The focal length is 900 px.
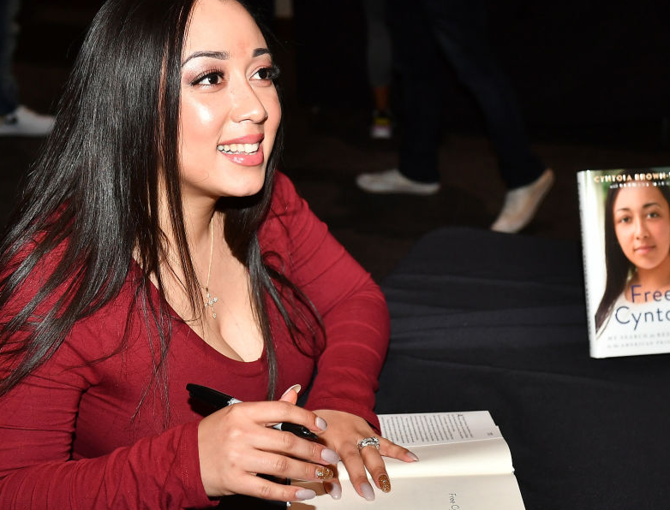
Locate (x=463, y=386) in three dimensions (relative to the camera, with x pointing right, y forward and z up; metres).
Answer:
(0.19, 1.29, -0.19)

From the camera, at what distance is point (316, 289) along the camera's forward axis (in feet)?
4.94

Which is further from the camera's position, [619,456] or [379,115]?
[379,115]

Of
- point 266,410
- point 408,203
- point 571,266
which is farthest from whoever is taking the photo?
point 408,203

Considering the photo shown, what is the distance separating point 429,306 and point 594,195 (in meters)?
0.34

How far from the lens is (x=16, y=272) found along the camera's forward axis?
3.54 ft

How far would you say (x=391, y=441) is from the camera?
1.11m

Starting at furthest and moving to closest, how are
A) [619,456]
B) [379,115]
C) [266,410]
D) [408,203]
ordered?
[379,115], [408,203], [619,456], [266,410]

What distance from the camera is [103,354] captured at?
3.63ft

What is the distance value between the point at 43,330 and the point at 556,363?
74 centimetres

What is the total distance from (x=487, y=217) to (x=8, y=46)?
2.44 meters

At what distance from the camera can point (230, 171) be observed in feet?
3.84

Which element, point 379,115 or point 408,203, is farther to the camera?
point 379,115

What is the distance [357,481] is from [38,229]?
19.9 inches

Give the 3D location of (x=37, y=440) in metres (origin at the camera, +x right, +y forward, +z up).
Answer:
(-0.35, 1.06, -0.22)

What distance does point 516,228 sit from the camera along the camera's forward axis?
3276 millimetres

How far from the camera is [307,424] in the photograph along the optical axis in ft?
3.19

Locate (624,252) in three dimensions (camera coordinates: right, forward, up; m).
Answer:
(0.42, 1.32, 0.00)

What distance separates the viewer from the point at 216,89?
1.14 metres

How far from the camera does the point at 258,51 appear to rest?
1.18 meters

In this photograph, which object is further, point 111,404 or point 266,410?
point 111,404

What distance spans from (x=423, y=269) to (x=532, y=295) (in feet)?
0.70

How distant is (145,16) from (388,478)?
2.05 feet
